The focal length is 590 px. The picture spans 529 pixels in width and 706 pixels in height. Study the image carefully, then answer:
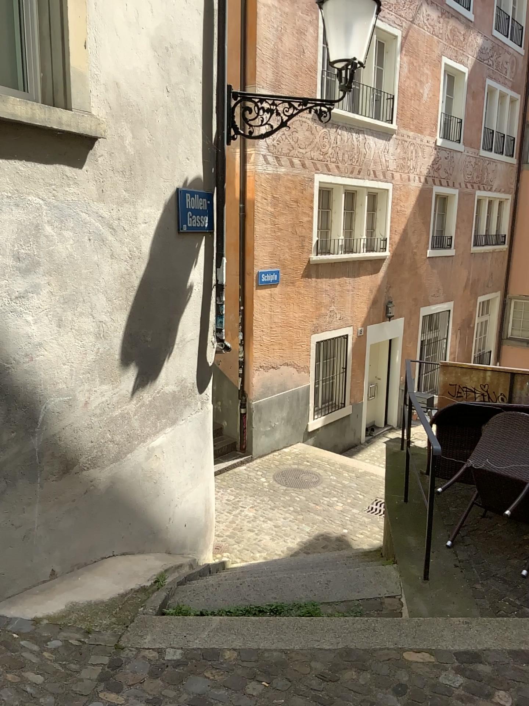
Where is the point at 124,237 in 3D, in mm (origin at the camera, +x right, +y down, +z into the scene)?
(-870, -698, 3607)

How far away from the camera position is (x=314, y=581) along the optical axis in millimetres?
3633

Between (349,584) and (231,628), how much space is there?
2.97 ft

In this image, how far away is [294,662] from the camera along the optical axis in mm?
2705

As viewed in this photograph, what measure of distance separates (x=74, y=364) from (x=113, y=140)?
1.31 m

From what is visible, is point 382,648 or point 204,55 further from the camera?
point 204,55

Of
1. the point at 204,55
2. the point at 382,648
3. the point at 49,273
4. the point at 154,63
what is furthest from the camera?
the point at 204,55

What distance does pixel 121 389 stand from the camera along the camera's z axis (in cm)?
379

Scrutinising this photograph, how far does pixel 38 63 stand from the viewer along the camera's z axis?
302 centimetres

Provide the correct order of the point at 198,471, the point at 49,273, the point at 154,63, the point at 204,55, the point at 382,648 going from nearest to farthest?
the point at 382,648, the point at 49,273, the point at 154,63, the point at 204,55, the point at 198,471

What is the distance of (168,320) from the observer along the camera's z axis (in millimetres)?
4168

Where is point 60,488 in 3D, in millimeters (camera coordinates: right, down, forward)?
(-1179, 789, 3377)

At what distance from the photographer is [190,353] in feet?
15.0

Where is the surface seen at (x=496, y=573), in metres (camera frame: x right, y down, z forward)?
(1.44, 1.39, 3.66)

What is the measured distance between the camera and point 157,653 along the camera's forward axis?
2.76m

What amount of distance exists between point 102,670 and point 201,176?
10.6 feet

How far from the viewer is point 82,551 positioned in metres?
3.61

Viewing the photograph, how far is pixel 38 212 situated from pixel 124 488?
190 cm

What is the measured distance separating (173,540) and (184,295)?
1.88 metres

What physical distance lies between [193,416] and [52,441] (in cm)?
157

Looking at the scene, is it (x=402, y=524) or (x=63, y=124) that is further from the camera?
(x=402, y=524)

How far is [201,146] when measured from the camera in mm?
4340

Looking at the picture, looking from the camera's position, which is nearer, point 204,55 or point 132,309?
point 132,309
